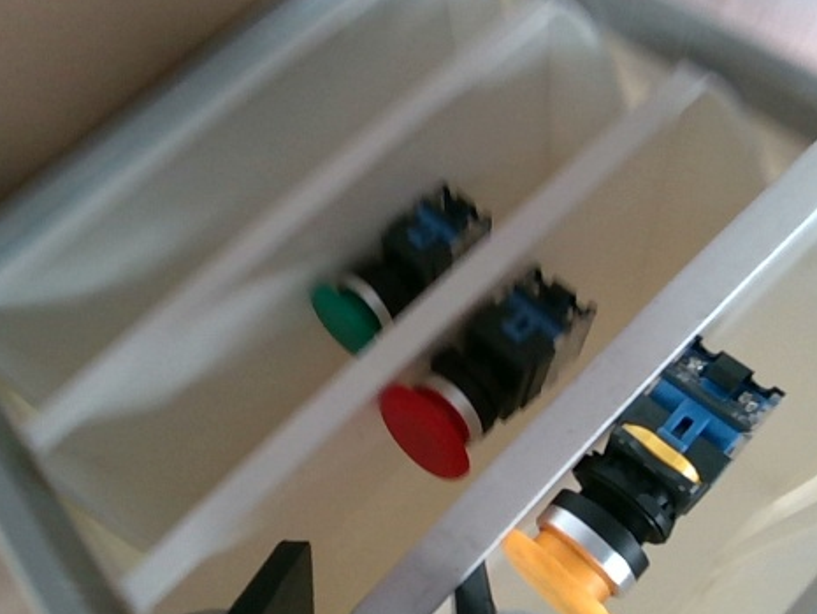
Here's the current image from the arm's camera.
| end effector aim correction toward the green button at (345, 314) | 2.0cm left, then 5.5cm up |
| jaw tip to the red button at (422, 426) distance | 6.4cm |
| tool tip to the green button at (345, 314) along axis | 11.7cm |
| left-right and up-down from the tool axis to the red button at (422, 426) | 1.1cm right, then 2.3cm up |
